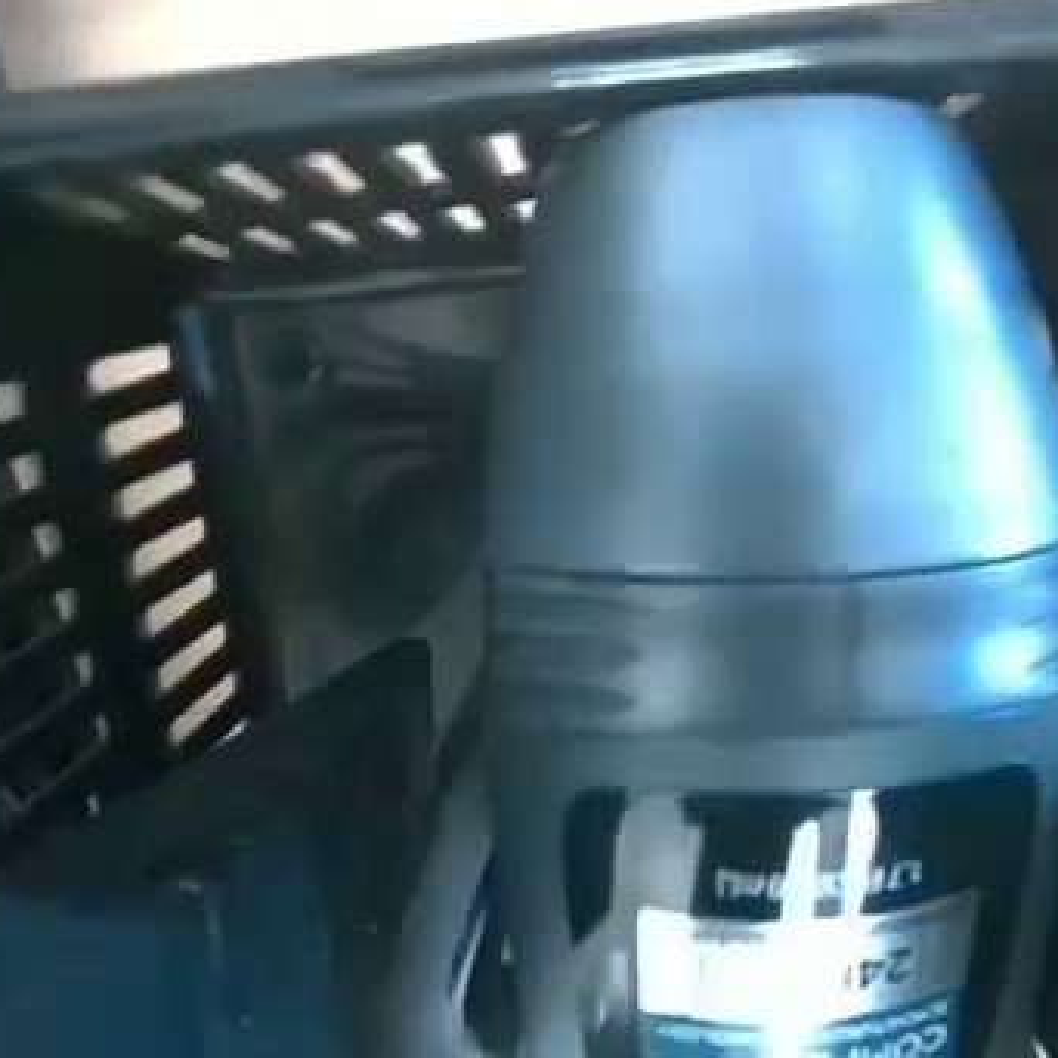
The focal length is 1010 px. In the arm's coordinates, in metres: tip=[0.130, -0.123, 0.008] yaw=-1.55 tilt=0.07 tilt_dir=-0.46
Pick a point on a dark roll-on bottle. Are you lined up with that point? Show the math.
Dark roll-on bottle: pixel (790, 672)
Going straight down, the gripper lands at: (699, 685)
Gap right in the picture ~ 0.000 m
Gap up in the picture ~ 0.020 m
Picture right, in the arm's axes = (cos(yaw), sin(yaw)) = (cos(-1.55), sin(-1.55)) = (0.021, -1.000)
Picture up, in the arm's axes = (-sin(yaw), cos(yaw)) = (1.000, 0.021)
Move = gap right * picture right + gap up * picture up = 0.000 * (0.021, -1.000) + 0.020 * (1.000, 0.021) = (0.020, 0.000) m
Target = tip + move = (0.130, -0.123) + (0.020, 0.000) = (0.150, -0.123) m
Length of the move = sqrt(0.020**2 + 0.000**2) = 0.02000 m
Lined up (within 0.02 m)? 0.02000 >= 0.02, so no
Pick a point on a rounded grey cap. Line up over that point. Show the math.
Rounded grey cap: pixel (781, 409)
Going straight down, the gripper lands at: (699, 685)
Gap right in the picture ~ 0.001 m
Gap up in the picture ~ 0.037 m
Picture right, in the arm's axes = (cos(yaw), sin(yaw)) = (cos(-1.55), sin(-1.55)) = (0.021, -1.000)
Picture up, in the arm's axes = (-sin(yaw), cos(yaw)) = (1.000, 0.021)
Move = gap right * picture right + gap up * picture up = 0.001 * (0.021, -1.000) + 0.037 * (1.000, 0.021) = (0.037, 0.000) m
Target = tip + move = (0.130, -0.123) + (0.037, 0.000) = (0.167, -0.123) m
Length of the move = sqrt(0.037**2 + 0.000**2) = 0.037 m
Lined up already (within 0.02 m)? 0.037 >= 0.02, so no
